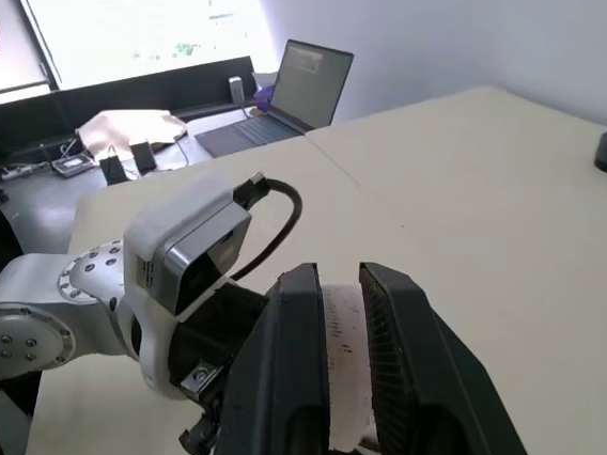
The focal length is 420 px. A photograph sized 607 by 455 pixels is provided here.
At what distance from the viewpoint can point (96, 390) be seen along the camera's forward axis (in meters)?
0.342

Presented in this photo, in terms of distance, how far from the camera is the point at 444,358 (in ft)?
0.213

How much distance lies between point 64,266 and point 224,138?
35.92 inches

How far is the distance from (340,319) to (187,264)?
0.238 feet

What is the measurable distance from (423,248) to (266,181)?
0.282 meters

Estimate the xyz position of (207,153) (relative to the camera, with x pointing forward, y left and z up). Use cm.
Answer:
(106.7, 24.2, 18.8)

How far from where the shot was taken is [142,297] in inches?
6.74

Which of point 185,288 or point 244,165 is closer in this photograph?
point 185,288

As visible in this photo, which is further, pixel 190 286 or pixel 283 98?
pixel 283 98

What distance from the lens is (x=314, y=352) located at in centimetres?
6.4

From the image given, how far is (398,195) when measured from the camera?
0.532 metres

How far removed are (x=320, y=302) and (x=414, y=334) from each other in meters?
0.017

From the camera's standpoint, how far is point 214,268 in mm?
179

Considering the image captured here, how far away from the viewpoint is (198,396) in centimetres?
17.4

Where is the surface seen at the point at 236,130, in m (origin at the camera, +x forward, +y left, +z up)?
(1.153, 0.182, 0.264)

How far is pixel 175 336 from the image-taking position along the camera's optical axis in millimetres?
191

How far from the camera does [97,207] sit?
24.29 inches

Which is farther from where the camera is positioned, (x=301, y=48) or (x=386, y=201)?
(x=301, y=48)

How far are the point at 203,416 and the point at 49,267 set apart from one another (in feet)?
0.466

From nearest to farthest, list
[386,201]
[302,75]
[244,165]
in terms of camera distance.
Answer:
[386,201] < [244,165] < [302,75]

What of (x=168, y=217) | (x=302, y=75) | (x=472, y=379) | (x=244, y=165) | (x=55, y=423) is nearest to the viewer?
(x=472, y=379)

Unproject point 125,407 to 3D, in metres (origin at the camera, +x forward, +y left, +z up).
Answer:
(0.326, 0.141, -0.143)

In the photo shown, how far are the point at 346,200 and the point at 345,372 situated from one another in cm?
45.1
